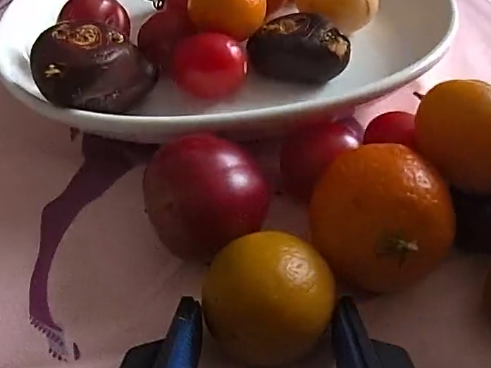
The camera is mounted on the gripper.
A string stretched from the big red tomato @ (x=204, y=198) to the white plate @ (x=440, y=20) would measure 6 inches.
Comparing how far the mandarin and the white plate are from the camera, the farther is the white plate.
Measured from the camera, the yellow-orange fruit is 4 inches away.
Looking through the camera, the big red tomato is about 5 inches away.
